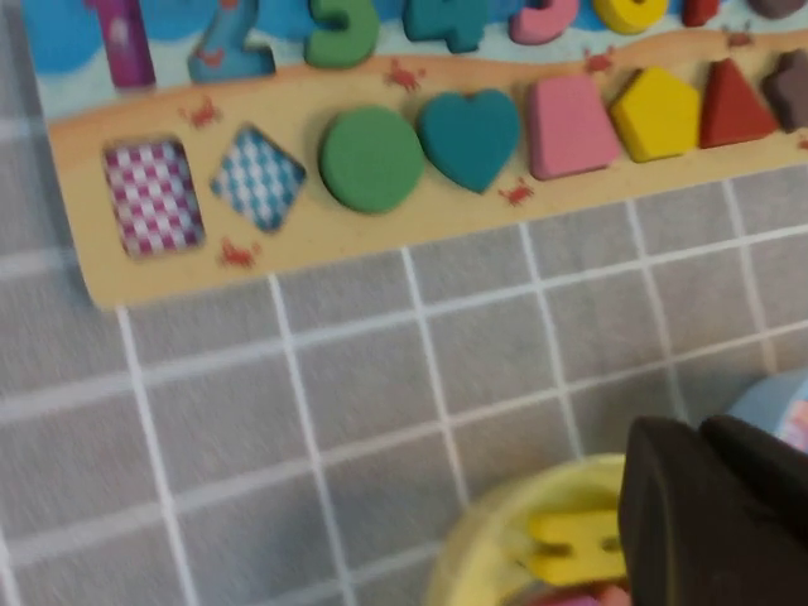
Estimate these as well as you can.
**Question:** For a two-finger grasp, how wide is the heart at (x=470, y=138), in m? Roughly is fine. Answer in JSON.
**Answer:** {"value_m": 0.03}

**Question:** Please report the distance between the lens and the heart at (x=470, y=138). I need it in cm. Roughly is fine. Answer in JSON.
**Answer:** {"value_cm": 26}

